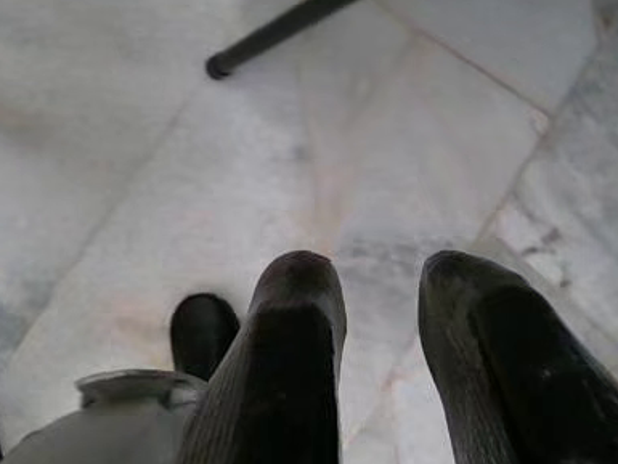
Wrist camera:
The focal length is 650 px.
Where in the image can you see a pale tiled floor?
(40, 124)
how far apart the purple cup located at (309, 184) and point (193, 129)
This image doesn't seem to have a purple cup in it.
